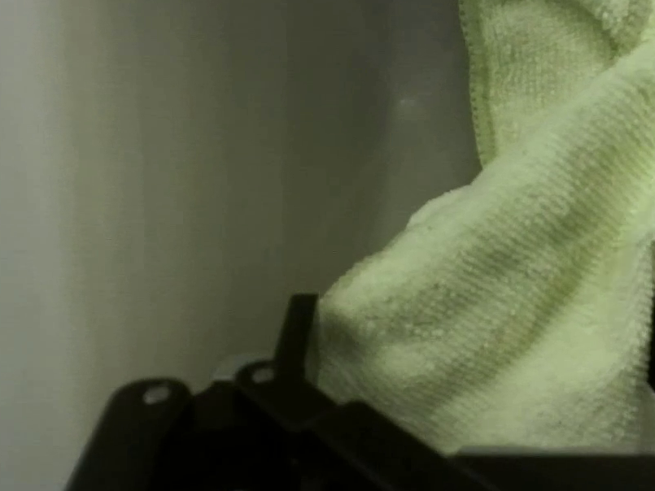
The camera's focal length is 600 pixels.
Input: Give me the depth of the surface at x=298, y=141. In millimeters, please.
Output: 188 millimeters.
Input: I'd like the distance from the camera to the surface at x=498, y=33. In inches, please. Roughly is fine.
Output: Looks like 6 inches.
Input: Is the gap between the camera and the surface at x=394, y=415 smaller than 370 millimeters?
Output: Yes.
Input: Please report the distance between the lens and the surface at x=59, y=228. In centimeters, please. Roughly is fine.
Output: Estimated at 20 centimeters.
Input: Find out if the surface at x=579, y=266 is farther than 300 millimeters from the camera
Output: No.
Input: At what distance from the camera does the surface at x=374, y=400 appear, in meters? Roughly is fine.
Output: I'd say 0.16 meters.
